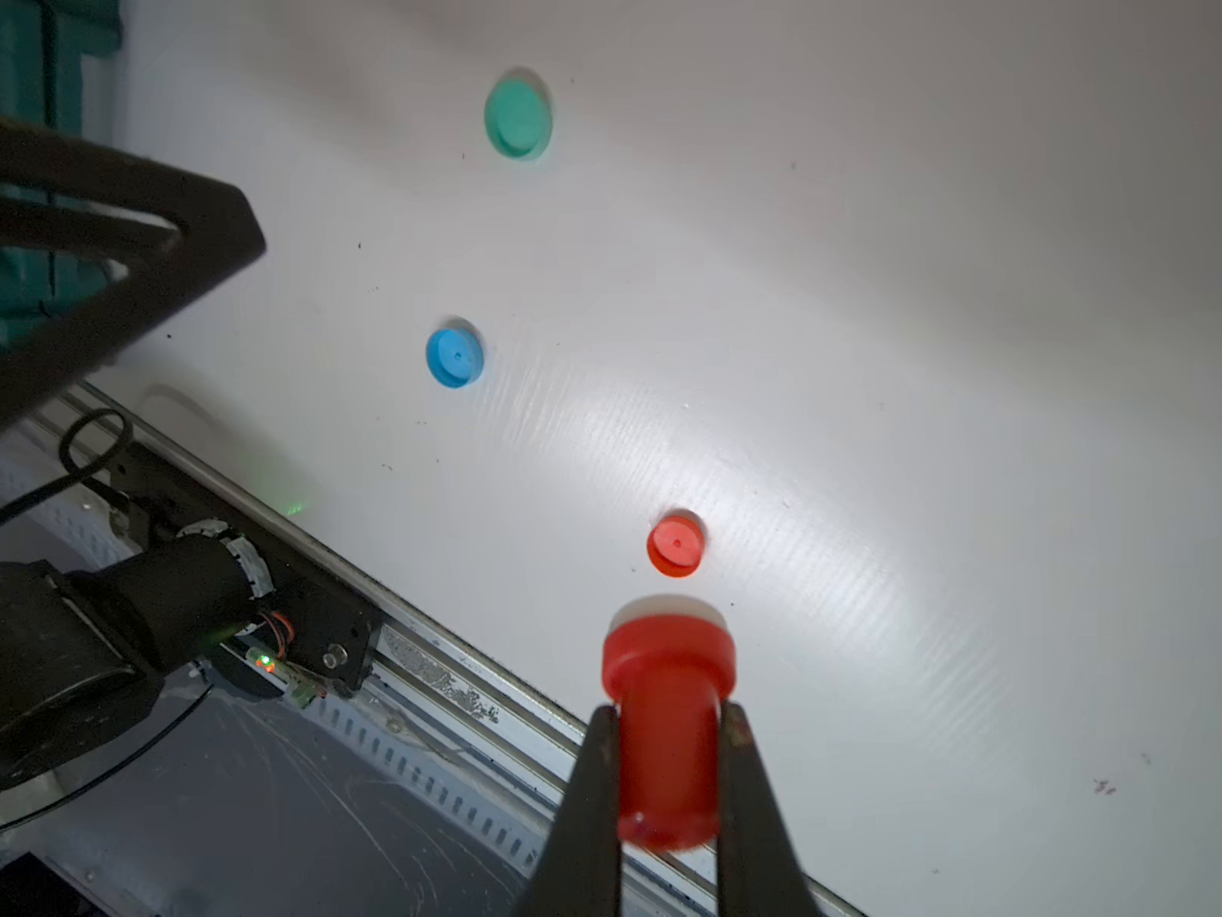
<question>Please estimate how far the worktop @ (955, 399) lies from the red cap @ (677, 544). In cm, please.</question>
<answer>The worktop @ (955, 399) and the red cap @ (677, 544) are 12.6 centimeters apart.</answer>
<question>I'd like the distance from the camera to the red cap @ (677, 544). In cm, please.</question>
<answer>Seen from the camera, the red cap @ (677, 544) lies at a depth of 23.6 centimeters.</answer>
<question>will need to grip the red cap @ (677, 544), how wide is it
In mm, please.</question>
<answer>The width of the red cap @ (677, 544) is 26 millimeters.</answer>
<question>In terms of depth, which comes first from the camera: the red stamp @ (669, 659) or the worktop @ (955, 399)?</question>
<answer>Weighing the red stamp @ (669, 659) against the worktop @ (955, 399) for camera distance, the nearer is the red stamp.</answer>
